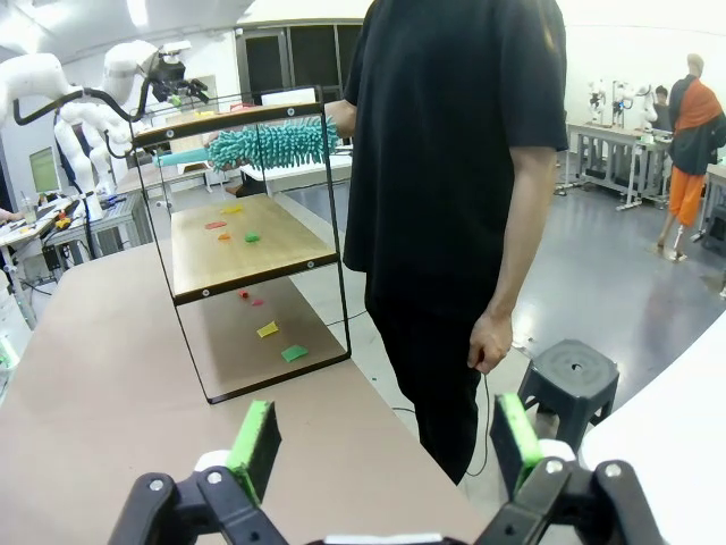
Can you tell me which is farther away, the point at (626, 81) or the point at (677, 204)?
(1) the point at (677, 204)
(2) the point at (626, 81)
2
which of the point at (572, 266) and the point at (107, 224) does the camera see from farther away
(1) the point at (107, 224)
(2) the point at (572, 266)
2
Tell me which of the point at (245, 369) and the point at (674, 325) is more distant from the lens.
(1) the point at (245, 369)
(2) the point at (674, 325)
2
depth from camera for the point at (693, 120)
(1) 3 feet
(2) 9 feet
(3) 7 feet
(4) 5 feet
3
Tell me how far it is between the point at (693, 120) and the point at (626, 81).
(1) 8 feet
(2) 12 feet
(3) 18 feet
1
How distant is the point at (107, 224) from the point at (572, 266)?
(1) 10 feet
(2) 5 feet
1
